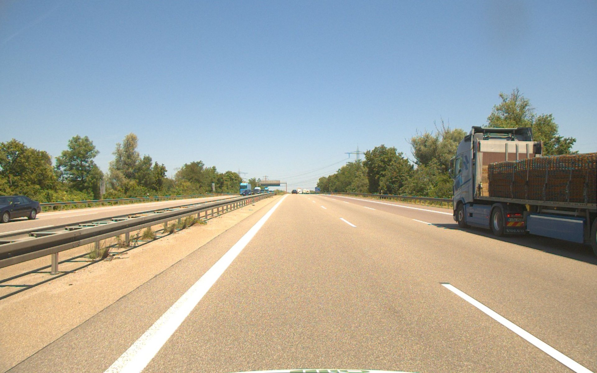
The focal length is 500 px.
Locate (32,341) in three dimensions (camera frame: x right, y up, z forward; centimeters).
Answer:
(-269, -150, 498)

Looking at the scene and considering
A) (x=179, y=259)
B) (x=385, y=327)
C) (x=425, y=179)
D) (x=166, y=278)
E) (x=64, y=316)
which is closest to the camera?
(x=385, y=327)

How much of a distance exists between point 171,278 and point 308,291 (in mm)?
2501

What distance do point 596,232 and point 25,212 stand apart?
2917cm

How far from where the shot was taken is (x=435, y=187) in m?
59.8

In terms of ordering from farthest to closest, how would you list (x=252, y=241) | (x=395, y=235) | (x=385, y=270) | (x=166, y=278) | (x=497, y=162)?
1. (x=497, y=162)
2. (x=395, y=235)
3. (x=252, y=241)
4. (x=385, y=270)
5. (x=166, y=278)

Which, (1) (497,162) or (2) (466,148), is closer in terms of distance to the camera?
(1) (497,162)

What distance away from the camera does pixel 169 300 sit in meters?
6.72

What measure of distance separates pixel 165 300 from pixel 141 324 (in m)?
1.07

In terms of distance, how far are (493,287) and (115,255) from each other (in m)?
7.93

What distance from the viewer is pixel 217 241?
553 inches

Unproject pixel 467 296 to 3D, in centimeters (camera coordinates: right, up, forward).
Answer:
(234, -154, 718)

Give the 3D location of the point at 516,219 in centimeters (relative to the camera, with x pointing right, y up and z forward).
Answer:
(668, -109, 1573)

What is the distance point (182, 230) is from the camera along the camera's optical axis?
59.6 feet

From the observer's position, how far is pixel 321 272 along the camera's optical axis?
9.06m

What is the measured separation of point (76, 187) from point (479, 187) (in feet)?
214

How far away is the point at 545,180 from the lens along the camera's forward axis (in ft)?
46.3

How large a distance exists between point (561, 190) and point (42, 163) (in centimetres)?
5636

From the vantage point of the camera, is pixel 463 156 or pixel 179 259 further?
pixel 463 156

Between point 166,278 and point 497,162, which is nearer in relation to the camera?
point 166,278

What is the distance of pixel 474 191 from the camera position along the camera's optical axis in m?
19.4

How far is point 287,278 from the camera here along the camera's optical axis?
839cm

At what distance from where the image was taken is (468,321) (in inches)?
229
